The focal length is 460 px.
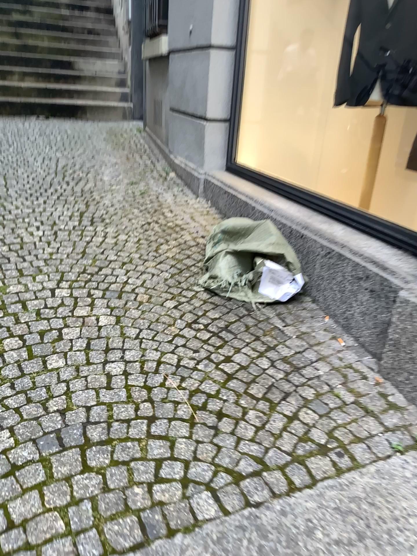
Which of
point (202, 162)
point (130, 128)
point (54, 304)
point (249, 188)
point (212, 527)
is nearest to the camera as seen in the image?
point (212, 527)

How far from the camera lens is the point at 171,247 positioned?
88.3 inches

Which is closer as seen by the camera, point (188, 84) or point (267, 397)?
point (267, 397)

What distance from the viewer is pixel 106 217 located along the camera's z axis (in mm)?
2533

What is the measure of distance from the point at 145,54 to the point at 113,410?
3688 mm

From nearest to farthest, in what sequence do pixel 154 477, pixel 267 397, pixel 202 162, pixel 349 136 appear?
pixel 154 477
pixel 267 397
pixel 349 136
pixel 202 162

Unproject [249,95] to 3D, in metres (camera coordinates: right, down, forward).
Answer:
(0.26, -1.09, 2.88)

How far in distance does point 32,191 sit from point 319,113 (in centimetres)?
190

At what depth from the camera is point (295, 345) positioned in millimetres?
1597

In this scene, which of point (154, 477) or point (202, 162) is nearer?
point (154, 477)

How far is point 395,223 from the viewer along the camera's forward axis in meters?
2.07

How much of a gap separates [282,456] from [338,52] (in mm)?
2341

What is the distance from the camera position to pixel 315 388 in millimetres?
1398

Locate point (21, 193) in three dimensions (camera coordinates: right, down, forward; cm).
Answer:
(-112, -47, 279)

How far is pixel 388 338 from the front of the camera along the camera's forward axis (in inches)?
58.9

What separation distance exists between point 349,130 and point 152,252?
4.94 feet

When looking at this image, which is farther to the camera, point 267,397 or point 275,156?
point 275,156

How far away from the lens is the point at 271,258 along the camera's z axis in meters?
1.88

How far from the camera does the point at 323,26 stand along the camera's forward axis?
2.91m

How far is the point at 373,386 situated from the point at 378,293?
12.0 inches

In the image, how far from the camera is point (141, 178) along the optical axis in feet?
10.5

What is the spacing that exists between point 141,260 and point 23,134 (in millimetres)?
2757

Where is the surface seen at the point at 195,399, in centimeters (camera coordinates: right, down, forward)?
(-3, 36, 132)
